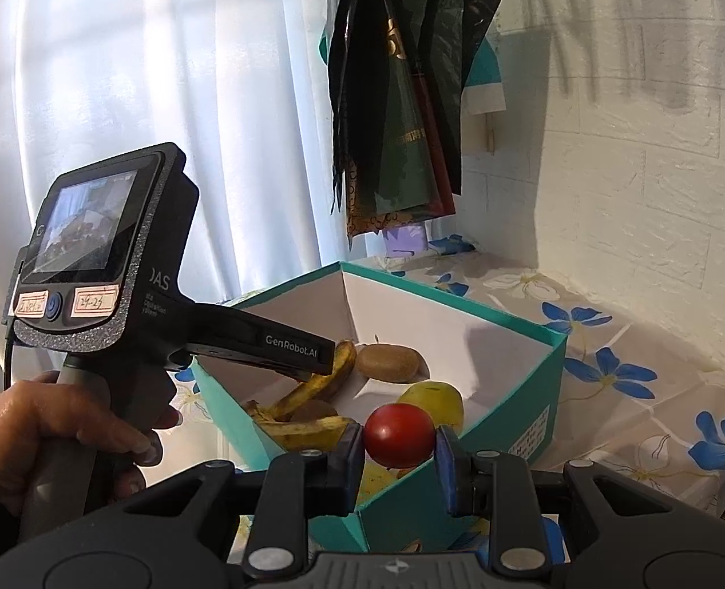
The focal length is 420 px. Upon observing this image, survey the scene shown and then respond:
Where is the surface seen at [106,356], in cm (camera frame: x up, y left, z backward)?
(-2.3, 10.5, -15.1)

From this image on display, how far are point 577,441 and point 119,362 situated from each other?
0.351 meters

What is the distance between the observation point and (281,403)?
0.398 metres

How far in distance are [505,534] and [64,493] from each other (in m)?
0.148

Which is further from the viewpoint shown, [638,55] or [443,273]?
[443,273]

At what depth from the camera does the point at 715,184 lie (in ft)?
1.077

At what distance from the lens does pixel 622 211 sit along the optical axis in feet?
1.507

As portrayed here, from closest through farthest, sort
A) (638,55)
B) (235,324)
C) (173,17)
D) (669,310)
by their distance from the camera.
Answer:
(235,324) < (638,55) < (669,310) < (173,17)

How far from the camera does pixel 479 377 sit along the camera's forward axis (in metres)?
0.384

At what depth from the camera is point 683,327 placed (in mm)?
411

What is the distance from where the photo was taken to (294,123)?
2.202 feet

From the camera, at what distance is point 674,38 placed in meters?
0.306

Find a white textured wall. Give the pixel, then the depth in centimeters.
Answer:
(677, 176), 37.1 centimeters

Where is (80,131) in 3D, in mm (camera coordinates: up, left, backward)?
(265, 446, -532)

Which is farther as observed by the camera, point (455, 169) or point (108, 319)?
point (455, 169)

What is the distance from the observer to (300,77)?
64.5cm

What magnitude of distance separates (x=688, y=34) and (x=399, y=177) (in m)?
0.392

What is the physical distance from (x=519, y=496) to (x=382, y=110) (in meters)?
0.487
